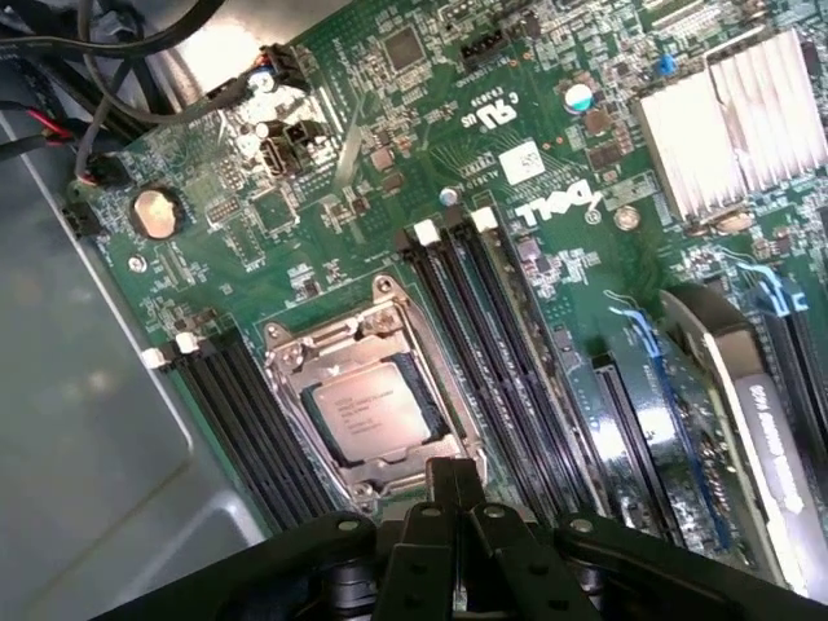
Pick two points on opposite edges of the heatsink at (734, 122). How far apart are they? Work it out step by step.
Actual size ≈ 4.2 cm
Endpoints: (710, 65), (764, 190)
Apparent size = √((764 − 710)² + (190 − 65)²) = 136 px
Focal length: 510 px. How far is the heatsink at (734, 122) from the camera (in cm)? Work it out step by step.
Depth = focal length × actual size / apparent size = 510 × 4.2 / 136 = 15.8 cm
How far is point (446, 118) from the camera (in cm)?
18.2
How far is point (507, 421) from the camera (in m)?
0.21
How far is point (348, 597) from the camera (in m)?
0.10
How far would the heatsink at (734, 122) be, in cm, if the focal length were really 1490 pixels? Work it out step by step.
Depth = focal length × actual size / apparent size = 1490 × 4.2 / 136 = 46.0 cm
